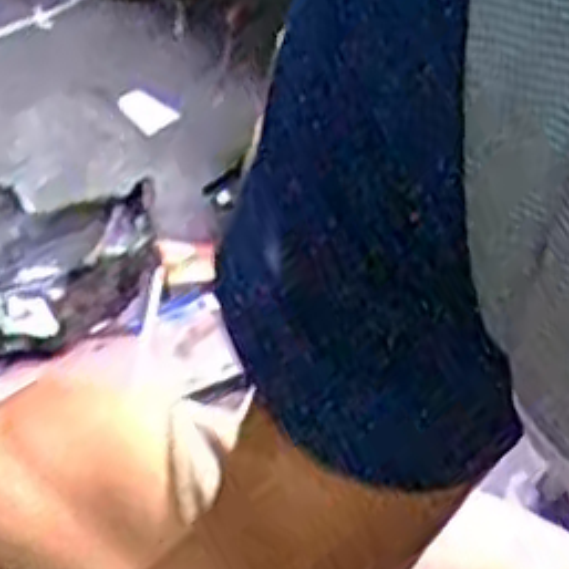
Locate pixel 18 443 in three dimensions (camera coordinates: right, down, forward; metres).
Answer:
(-0.119, 0.071, 0.585)

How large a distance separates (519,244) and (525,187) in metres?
0.01

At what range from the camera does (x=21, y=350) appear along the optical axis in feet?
3.05

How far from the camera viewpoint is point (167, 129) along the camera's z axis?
120.8 centimetres

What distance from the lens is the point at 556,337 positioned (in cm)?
28.4

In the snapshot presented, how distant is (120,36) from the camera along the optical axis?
51.77 inches

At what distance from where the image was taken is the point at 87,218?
966mm

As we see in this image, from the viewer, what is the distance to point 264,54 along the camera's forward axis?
1376 millimetres

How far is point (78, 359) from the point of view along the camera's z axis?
3.126ft

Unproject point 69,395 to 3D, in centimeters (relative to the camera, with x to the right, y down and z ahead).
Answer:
(-9.9, 5.1, 60.5)

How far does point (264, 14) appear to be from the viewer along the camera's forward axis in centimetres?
141.4

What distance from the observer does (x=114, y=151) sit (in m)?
1.17

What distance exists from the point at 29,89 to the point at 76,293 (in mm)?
307

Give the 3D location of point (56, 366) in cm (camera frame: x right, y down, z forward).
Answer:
(-16.4, 5.8, 94.2)
